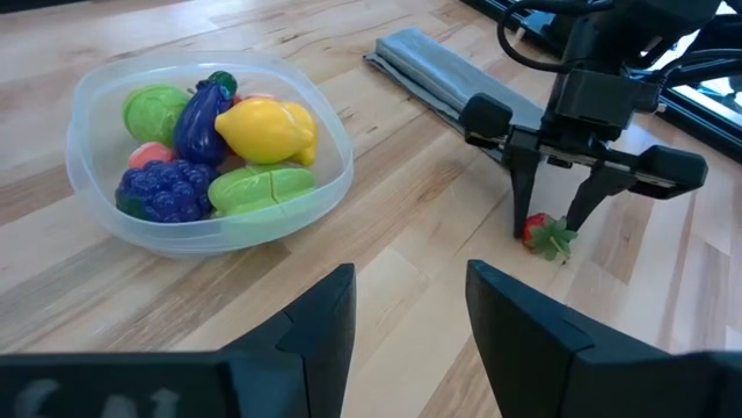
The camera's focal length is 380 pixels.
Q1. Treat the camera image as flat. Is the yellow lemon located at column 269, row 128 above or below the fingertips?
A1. above

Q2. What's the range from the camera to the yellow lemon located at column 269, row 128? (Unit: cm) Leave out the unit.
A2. 24.8

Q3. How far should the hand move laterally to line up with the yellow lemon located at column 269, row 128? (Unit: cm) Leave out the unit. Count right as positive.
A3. -8.0

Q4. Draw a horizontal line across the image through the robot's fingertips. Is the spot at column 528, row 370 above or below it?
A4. below

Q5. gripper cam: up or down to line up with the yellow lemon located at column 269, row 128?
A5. up

